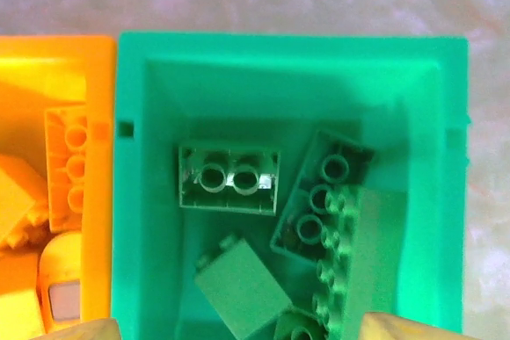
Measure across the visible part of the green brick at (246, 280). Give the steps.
Physical size ≈ 3.1 cm
Edge pixels: (213, 306), (265, 267)
Apparent size = sqrt((265 - 213)^2 + (306 - 267)^2) = 65 px
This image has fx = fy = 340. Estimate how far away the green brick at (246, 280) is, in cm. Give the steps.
Depth = focal length * physical size / apparent size = 340 * 3.1 / 65 = 16.2 cm
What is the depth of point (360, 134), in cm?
18.7
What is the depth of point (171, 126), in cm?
15.7
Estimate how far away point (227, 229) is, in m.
0.192
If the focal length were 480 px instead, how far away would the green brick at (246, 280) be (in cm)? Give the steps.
Depth = focal length * physical size / apparent size = 480 * 3.1 / 65 = 22.9 cm
